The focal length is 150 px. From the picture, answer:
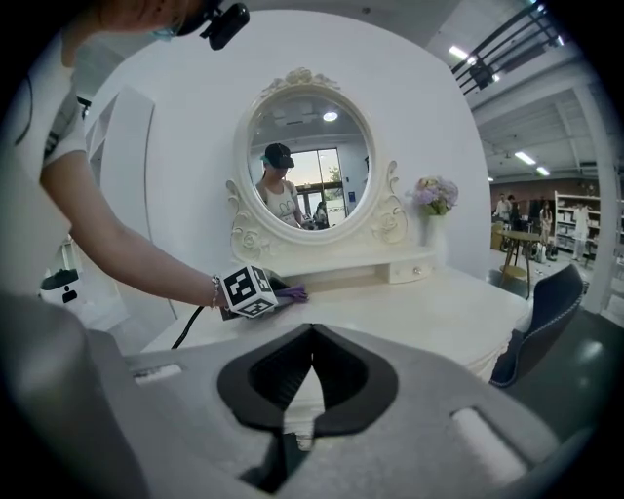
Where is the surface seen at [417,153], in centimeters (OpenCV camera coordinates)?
(44.1, -41.5, 47.9)

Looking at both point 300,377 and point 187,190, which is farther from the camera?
point 187,190

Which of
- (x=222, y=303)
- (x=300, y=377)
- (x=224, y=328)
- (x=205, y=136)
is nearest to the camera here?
(x=300, y=377)

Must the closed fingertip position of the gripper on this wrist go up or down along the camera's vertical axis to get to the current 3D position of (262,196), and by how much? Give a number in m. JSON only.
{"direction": "up", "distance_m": 0.248}

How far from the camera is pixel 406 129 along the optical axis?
1.496 ft

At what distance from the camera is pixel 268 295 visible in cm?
24.9

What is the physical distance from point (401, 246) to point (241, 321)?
59.3cm

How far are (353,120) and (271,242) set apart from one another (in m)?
0.574

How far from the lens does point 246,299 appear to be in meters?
0.221

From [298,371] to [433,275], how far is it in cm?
55.7

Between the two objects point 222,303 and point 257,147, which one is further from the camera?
point 257,147

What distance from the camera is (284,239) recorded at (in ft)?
1.661

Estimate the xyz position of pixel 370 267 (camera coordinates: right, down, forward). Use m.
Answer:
(0.217, 0.063, 0.537)

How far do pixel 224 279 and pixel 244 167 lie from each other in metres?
0.415

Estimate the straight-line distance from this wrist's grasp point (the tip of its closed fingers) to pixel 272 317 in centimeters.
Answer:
29.6

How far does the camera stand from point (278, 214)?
1.687ft

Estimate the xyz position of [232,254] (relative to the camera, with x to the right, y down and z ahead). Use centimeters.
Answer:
(-31.1, 1.5, 52.0)

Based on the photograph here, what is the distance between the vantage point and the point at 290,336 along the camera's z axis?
0.273 ft

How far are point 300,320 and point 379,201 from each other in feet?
1.517

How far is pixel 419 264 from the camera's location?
1.330 ft

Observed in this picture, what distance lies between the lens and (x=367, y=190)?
48.9 cm

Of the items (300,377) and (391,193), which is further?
(391,193)

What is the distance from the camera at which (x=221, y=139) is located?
45.4cm

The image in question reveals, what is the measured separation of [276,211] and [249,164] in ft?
0.674

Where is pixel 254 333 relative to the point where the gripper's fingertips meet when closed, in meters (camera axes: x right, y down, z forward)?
(-0.126, 0.134, 0.187)

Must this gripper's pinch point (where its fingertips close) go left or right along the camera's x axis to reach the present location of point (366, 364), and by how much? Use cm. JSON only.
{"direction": "right", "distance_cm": 3.1}

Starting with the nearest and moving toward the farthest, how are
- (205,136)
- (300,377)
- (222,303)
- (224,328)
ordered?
(300,377)
(222,303)
(224,328)
(205,136)
